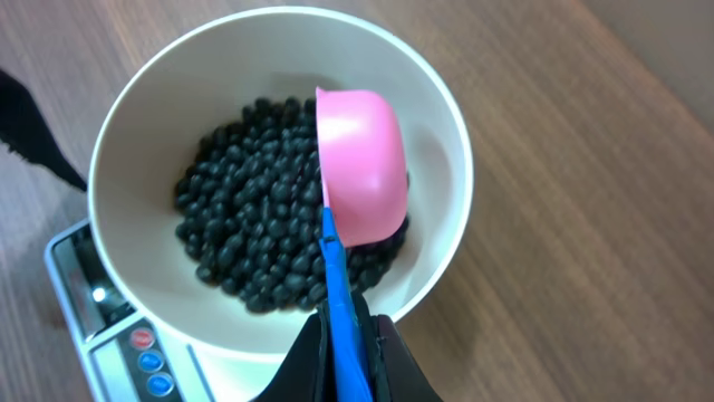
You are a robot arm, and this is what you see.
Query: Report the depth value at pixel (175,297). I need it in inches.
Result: 6.4 inches, roughly.
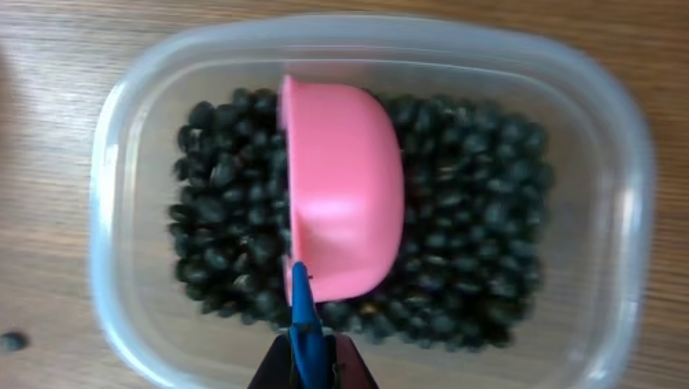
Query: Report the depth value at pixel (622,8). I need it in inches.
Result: 7.4 inches, roughly.
